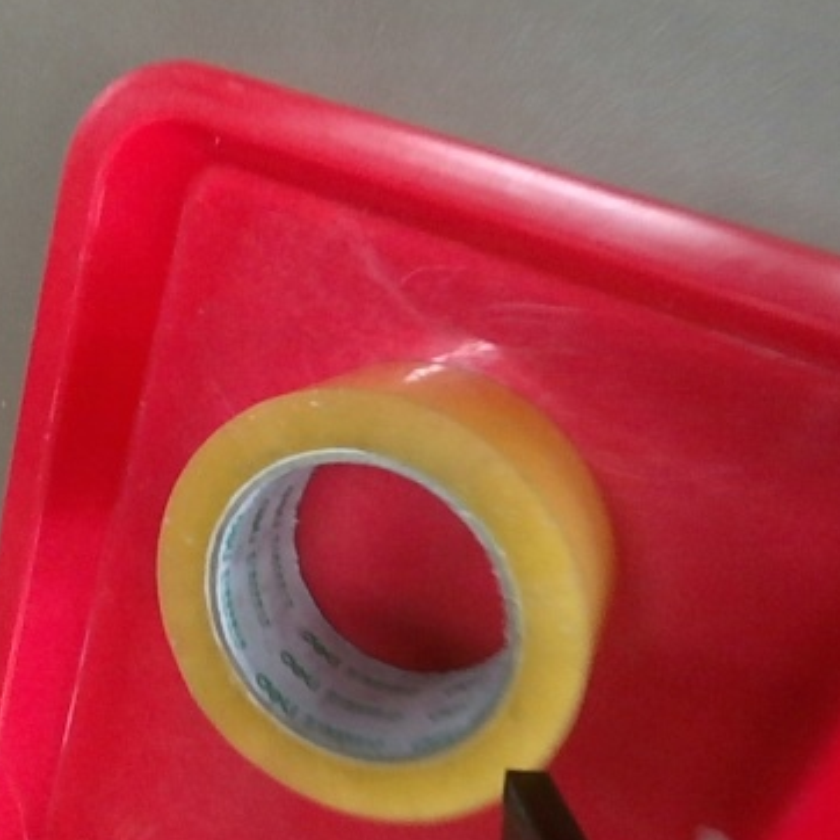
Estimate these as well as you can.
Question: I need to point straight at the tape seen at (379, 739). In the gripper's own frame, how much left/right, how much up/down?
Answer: right 1.2 inches and down 0.9 inches

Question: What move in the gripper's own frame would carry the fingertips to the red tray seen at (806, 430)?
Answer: right 5.1 inches, up 2.4 inches and forward 2.0 inches

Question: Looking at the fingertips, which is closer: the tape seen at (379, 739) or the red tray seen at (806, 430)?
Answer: tape

